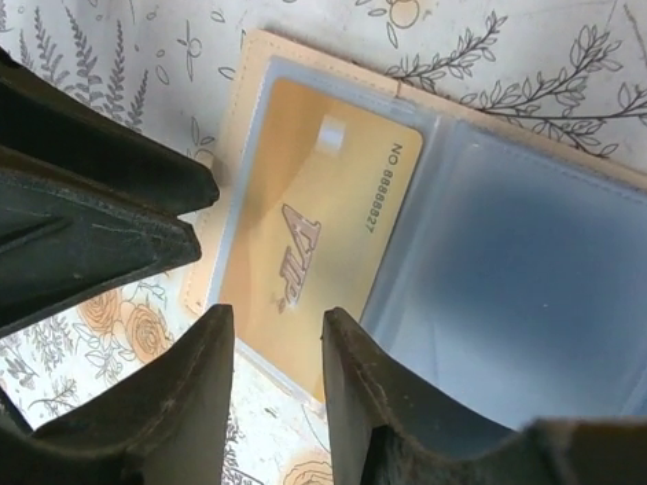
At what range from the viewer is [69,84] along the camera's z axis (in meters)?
0.264

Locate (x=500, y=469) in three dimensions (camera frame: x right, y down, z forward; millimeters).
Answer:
(11, 15, 39)

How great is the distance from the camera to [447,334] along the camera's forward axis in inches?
6.22

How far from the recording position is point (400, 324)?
6.55 inches

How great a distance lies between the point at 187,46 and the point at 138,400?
0.526 ft

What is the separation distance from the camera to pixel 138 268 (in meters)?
0.167

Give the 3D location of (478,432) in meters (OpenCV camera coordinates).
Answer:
(0.019, 0.023, 0.073)

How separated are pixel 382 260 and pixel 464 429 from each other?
9.5 cm

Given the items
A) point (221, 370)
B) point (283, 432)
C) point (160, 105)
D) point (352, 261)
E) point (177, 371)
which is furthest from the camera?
point (160, 105)

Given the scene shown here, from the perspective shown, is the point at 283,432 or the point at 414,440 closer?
the point at 414,440

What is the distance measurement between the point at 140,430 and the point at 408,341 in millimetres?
105

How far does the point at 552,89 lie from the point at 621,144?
19mm

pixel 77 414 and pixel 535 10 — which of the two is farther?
pixel 535 10

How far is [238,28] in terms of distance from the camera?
7.69 inches

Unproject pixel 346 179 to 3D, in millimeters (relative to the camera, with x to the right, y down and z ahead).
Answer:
(6, -18, 173)

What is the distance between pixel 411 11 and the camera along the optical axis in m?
0.157

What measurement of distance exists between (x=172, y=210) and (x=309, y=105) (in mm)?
56

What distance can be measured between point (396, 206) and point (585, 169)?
0.048 meters

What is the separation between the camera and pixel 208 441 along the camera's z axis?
98mm

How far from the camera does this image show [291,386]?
0.630 feet

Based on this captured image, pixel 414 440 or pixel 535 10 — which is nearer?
pixel 414 440

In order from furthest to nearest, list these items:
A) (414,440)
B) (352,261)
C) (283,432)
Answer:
(283,432), (352,261), (414,440)

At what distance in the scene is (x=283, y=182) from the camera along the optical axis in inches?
7.40
